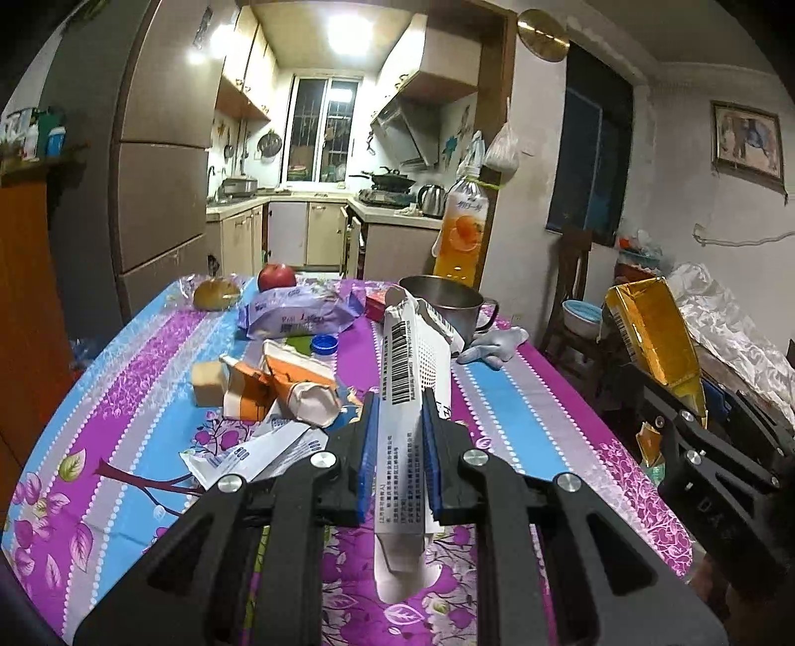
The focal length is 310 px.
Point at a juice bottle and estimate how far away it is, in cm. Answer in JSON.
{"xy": [467, 202], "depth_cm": 53.6}
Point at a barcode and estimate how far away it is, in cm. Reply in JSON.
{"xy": [401, 366], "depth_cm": 12.3}
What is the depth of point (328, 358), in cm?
43.0
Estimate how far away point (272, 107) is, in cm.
244.3
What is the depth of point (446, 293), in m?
0.546
